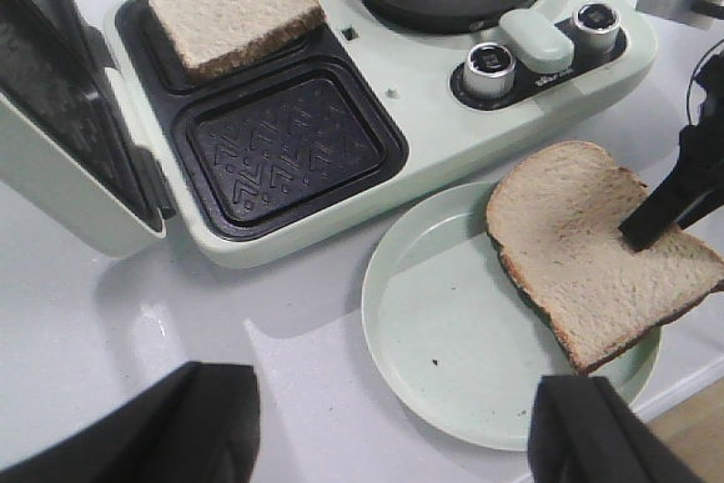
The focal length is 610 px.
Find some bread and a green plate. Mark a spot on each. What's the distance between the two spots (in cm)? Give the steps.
Bread: pixel (556, 211), depth ≈ 39.7 cm
Green plate: pixel (464, 352), depth ≈ 38.6 cm
Offset in the image plane ≈ 10.8 cm
Depth offset = 39.7 − 38.6 = 1.1 cm
Distance = √(offset in the image plane² + depth offset²) = √(10.8² + 1.1²) = 10.9 cm
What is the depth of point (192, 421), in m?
0.095
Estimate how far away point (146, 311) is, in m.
0.413
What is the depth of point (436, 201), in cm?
42.1
